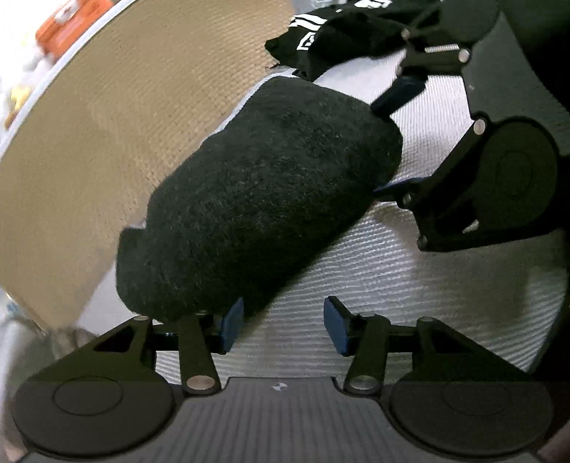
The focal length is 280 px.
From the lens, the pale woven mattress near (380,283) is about 16.3 cm away.
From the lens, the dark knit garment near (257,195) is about 18.4 cm away.
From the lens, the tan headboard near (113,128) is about 50.4 cm away.
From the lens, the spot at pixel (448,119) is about 21.0 cm away.
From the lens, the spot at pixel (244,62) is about 57.1 cm away.
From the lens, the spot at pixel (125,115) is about 50.8 cm away.
